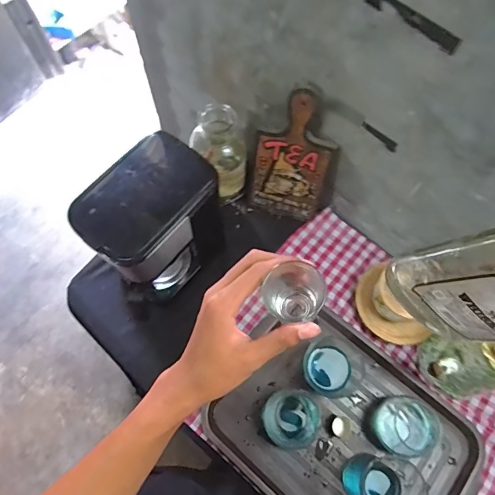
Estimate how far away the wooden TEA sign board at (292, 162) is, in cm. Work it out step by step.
Edges: (306, 88), (284, 216)
Real span ≈ 23.5 cm
Span in pixels = √((306 − 284)² + (216 − 88)²) = 130 px
Focal length ≈ 410 px
Distance from the camera = focal length × real span / span in pixels = 410 × 23.5 / 130 = 74.1 cm
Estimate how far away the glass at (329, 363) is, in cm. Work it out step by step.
Edges: (302, 367), (364, 367)
Real span ≈ 10.4 cm
Span in pixels = 364 − 302 = 62 px
Distance from the camera = focal length × real span / span in pixels = 410 × 10.4 / 62 = 68.8 cm
